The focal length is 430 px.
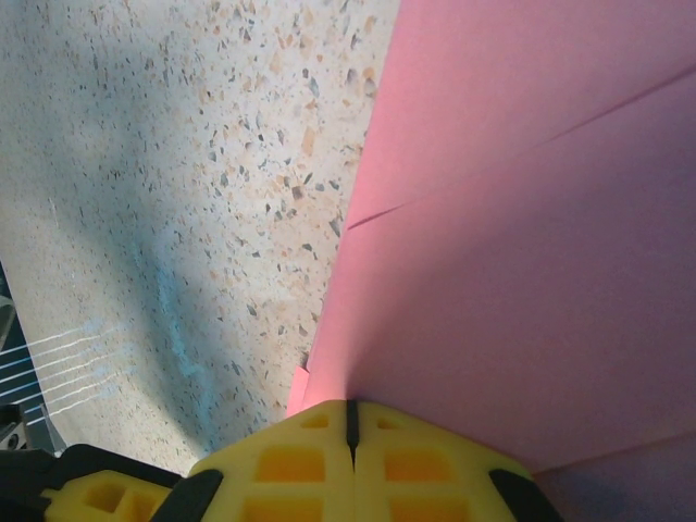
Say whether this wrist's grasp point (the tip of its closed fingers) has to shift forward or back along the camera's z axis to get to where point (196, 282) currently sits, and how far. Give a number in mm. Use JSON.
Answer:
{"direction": "forward", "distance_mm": 43}

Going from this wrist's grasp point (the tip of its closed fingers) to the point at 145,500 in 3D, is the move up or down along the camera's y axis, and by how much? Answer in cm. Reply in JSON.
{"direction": "down", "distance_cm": 3.8}

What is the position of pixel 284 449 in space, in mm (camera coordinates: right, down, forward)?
(-11, 30, 70)

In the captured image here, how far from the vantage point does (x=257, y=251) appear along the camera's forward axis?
0.350 ft

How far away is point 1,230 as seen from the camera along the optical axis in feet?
1.41

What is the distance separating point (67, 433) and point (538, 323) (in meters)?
0.56

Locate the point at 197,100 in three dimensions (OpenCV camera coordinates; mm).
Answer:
(-39, -42, 108)

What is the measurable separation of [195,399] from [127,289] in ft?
0.20

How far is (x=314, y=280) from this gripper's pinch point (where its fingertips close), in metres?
0.03

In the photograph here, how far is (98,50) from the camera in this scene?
0.474ft

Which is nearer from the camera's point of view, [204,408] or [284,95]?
[284,95]

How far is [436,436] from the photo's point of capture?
7.2cm

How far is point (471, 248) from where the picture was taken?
0.07 m

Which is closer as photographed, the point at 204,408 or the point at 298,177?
the point at 298,177

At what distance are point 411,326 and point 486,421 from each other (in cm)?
2.0

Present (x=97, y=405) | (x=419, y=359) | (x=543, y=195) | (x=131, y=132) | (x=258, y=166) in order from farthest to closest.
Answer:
1. (x=97, y=405)
2. (x=131, y=132)
3. (x=258, y=166)
4. (x=419, y=359)
5. (x=543, y=195)

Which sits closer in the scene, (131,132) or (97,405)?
(131,132)

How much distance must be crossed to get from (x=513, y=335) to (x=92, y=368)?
0.991ft

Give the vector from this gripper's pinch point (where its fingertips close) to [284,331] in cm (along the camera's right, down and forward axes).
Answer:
(-1.8, -1.8, 1.4)

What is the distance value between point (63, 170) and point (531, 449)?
0.24 m

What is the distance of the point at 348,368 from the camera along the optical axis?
0.09 m

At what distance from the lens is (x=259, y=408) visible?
0.418 feet

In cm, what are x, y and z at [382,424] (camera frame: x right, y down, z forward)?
(0.6, 3.0, 7.9)

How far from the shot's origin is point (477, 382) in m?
0.07

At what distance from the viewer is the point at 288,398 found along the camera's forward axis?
114 mm

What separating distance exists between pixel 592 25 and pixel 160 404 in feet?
0.69

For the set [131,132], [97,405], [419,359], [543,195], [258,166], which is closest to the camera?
[543,195]
